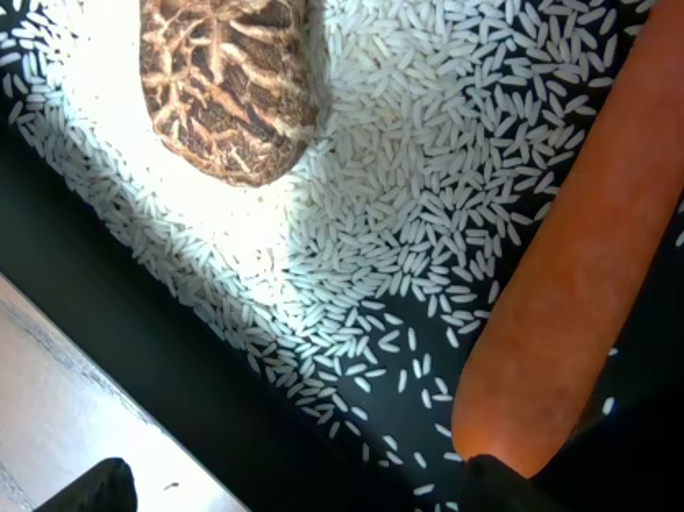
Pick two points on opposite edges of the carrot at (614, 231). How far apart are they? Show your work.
Physical size ≈ 2.5 cm
Edge pixels: (554, 203), (655, 250)
Size in the image = √((655 - 554)² + (250 - 203)²) = 111 px
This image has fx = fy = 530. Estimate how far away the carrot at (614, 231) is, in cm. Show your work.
Depth = focal length × physical size / size in the image = 530 × 2.5 / 111 = 11.9 cm
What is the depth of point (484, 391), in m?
0.135
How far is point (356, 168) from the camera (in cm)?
14.5
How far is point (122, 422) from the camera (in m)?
0.177
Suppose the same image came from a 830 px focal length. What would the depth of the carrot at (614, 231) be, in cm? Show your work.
Depth = focal length × physical size / size in the image = 830 × 2.5 / 111 = 18.7 cm
